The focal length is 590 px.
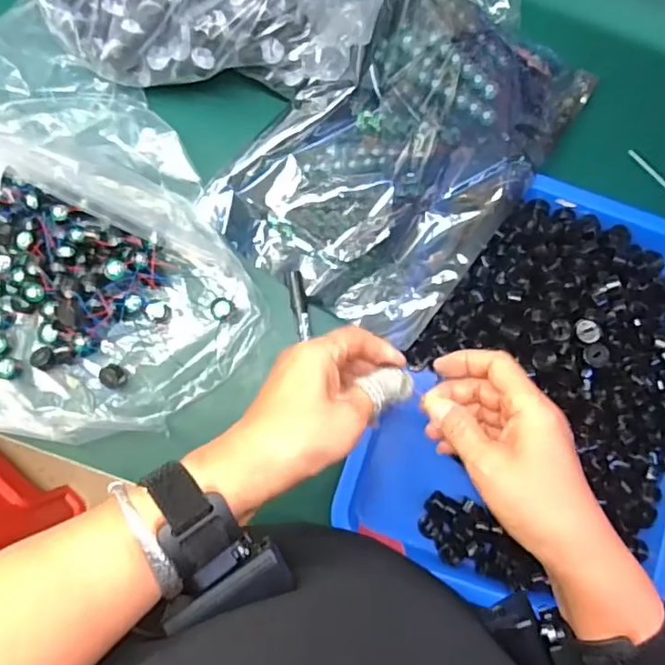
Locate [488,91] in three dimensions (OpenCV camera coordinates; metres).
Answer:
(0.142, -0.219, 0.528)

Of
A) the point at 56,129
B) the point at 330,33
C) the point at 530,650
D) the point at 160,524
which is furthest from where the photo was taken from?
the point at 56,129

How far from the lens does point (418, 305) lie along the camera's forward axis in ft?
1.61

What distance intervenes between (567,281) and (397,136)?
0.663 ft

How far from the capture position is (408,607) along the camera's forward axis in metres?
0.31

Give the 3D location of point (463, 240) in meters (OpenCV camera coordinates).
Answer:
(0.117, -0.082, 0.520)

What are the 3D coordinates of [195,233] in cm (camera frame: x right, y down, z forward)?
(-12.6, -9.1, 53.6)

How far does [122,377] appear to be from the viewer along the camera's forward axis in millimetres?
534

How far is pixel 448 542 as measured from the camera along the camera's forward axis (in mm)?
524

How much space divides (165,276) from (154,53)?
0.650ft

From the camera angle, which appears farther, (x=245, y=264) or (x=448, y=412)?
(x=245, y=264)

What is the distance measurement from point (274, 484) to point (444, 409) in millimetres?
124

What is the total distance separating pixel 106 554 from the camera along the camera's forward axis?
268mm

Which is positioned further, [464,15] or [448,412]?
[464,15]

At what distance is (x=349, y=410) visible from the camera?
0.33m

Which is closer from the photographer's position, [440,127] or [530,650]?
[530,650]

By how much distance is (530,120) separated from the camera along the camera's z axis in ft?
1.79

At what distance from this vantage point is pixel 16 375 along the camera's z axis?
0.53 m

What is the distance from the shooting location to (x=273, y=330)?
0.55 metres

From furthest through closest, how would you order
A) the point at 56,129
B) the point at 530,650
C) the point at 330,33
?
the point at 56,129 > the point at 330,33 > the point at 530,650

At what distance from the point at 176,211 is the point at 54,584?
355mm

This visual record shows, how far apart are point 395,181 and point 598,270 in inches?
7.96

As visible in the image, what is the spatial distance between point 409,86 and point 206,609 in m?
0.46
